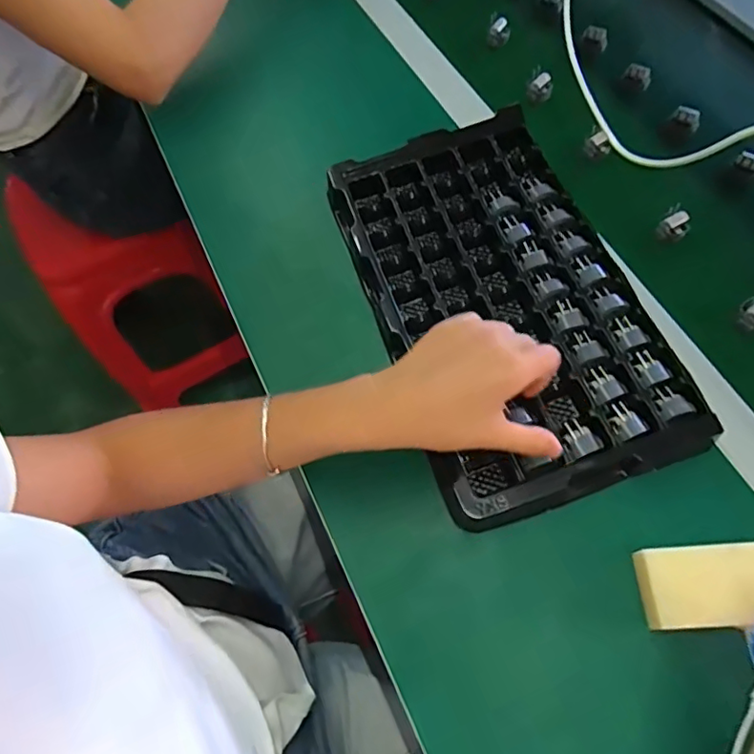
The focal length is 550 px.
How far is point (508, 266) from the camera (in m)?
0.463
